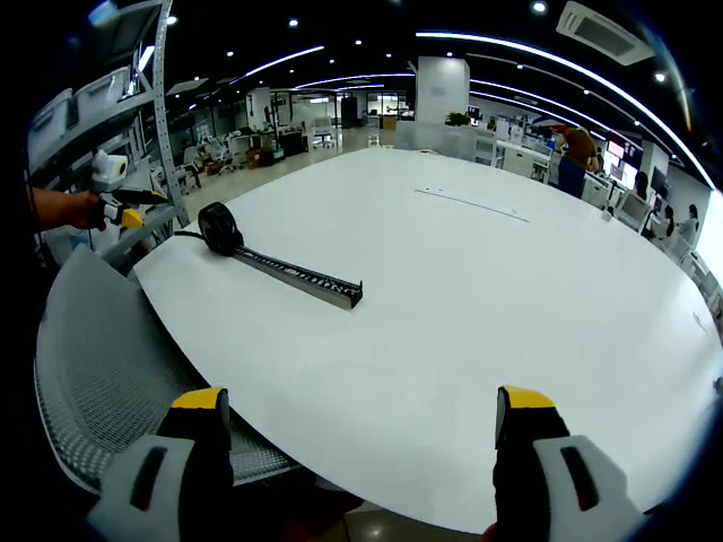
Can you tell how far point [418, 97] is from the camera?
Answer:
439.4 centimeters
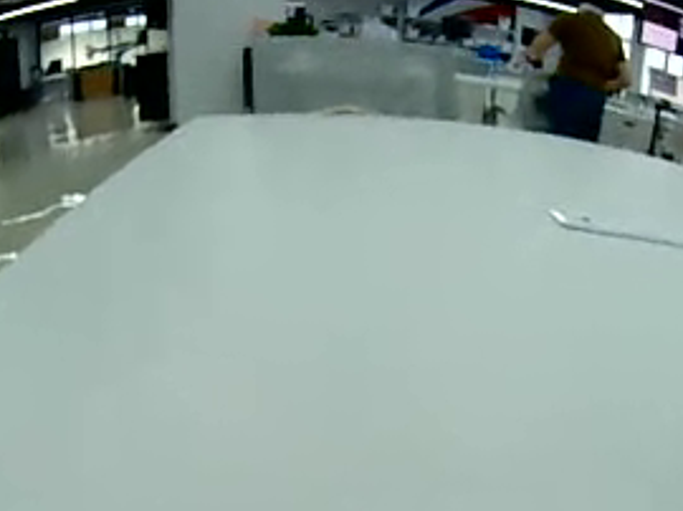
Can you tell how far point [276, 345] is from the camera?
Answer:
25.6 centimeters
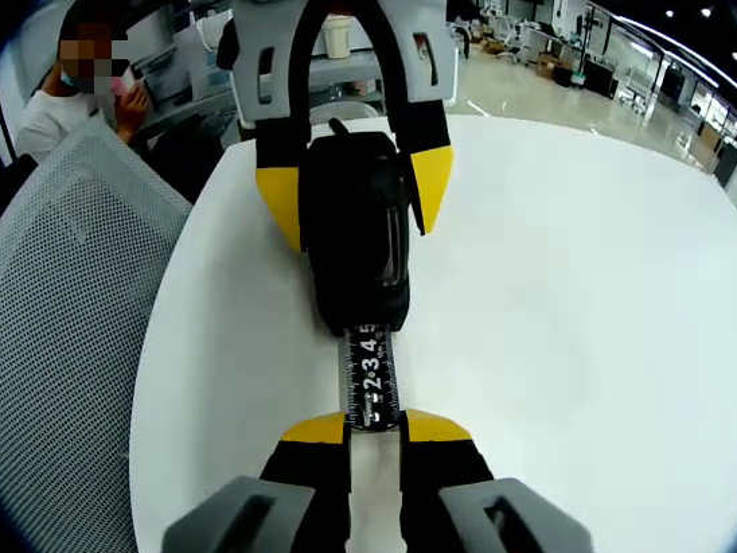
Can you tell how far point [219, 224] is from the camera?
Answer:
22.3 centimeters
